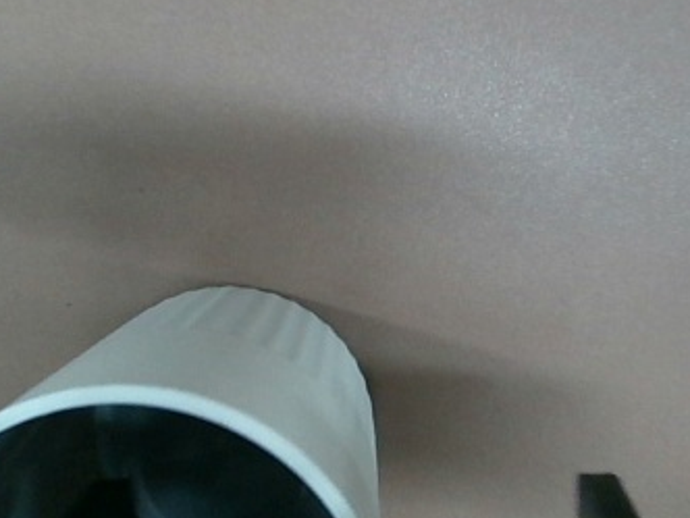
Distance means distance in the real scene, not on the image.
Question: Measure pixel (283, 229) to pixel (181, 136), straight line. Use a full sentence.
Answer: The real-world distance between pixel (283, 229) and pixel (181, 136) is approximately 3.5 cm.

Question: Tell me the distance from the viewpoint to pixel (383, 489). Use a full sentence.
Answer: Along the camera's viewing axis, pixel (383, 489) is 22.2 cm out.

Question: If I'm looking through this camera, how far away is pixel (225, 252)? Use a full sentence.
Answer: The camera sees pixel (225, 252) at a depth of 21.4 cm.

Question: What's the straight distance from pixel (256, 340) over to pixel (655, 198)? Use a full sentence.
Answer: Measured point to point, pixel (256, 340) and pixel (655, 198) are 11.1 cm apart.

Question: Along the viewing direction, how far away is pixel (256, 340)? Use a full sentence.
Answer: The distance between the camera and pixel (256, 340) comes out to 17.1 cm.

